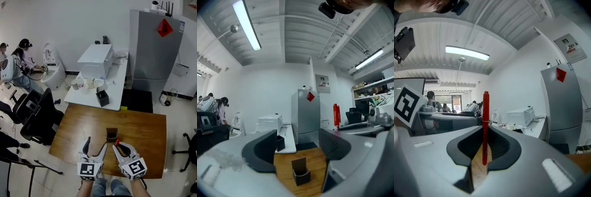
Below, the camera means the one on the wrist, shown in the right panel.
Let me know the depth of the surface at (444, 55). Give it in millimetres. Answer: Around 1168 mm.
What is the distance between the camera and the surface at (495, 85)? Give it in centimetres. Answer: 228.2 cm.
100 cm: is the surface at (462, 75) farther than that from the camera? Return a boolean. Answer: true
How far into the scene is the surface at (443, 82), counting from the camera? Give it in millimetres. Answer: 2719 mm from the camera.
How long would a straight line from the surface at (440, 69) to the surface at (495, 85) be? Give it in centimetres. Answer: My estimate is 222.0 cm.
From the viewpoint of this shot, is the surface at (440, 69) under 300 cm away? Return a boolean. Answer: true
